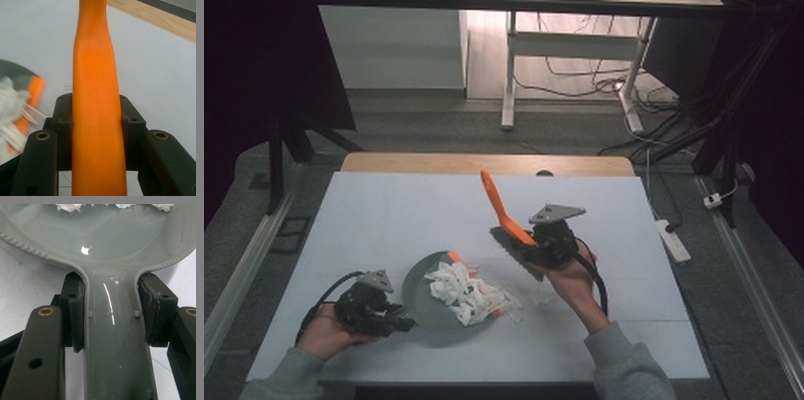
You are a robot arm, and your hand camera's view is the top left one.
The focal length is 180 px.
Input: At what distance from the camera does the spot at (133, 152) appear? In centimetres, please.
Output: approx. 8.1 centimetres
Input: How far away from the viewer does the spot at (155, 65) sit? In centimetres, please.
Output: approx. 29.2 centimetres
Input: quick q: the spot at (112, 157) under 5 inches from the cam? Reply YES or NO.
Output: YES
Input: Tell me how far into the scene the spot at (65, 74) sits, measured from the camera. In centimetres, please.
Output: approx. 26.6 centimetres
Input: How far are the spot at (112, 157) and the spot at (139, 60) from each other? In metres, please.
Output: approx. 0.243 metres
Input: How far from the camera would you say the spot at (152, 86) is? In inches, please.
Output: approx. 10.4 inches
